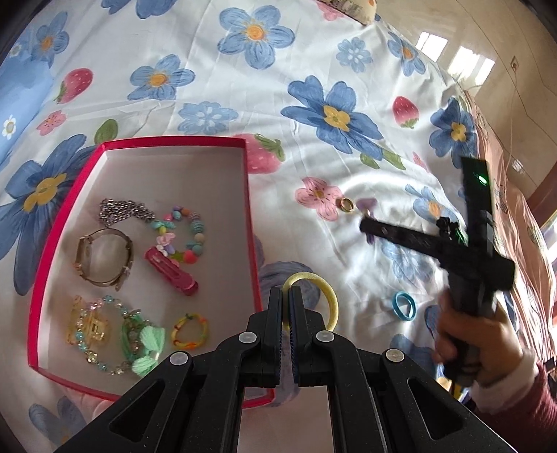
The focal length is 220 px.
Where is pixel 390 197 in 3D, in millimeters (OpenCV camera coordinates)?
(207, -56, 378)

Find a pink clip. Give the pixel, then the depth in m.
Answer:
(172, 271), 0.171 m

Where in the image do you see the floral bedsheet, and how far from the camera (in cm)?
(317, 61), 44.6 cm

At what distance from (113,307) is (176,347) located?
63 millimetres

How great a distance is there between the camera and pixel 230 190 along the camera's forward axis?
25.2 cm

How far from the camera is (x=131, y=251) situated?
0.17 metres

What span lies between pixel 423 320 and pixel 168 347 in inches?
10.96

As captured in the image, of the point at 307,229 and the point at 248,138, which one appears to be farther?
the point at 248,138

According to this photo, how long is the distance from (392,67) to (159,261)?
2.426 feet

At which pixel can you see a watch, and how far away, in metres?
(105, 258), 0.165 metres

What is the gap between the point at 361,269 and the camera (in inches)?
10.07

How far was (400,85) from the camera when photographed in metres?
0.52

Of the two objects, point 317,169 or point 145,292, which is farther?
point 317,169

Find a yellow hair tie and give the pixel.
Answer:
(323, 296)

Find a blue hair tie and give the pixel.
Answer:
[404, 304]

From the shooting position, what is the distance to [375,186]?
385 millimetres

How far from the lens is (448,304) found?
6.30 inches

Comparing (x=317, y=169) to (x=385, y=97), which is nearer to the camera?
(x=317, y=169)

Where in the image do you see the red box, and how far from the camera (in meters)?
[196, 172], 0.259 meters

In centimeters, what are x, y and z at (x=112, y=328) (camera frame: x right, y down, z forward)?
(-13.6, 8.1, 13.0)

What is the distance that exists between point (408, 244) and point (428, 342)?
0.14 m

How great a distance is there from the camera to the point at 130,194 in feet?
0.71

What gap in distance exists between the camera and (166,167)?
254 mm
